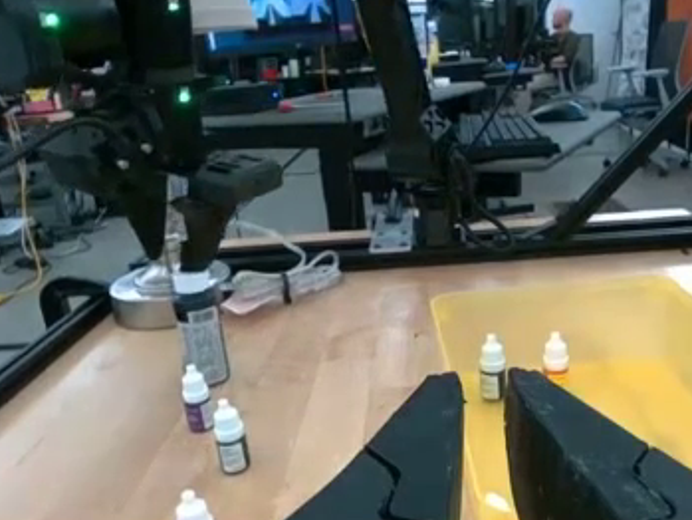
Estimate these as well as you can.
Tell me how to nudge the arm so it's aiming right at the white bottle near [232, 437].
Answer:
left: 4.9 in; down: 7.0 in
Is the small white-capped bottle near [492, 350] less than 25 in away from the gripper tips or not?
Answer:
yes
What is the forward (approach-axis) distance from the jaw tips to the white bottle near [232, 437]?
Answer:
9.7 in
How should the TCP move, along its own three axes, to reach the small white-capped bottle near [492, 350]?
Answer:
right: 1.7 in; down: 6.1 in; forward: 12.8 in
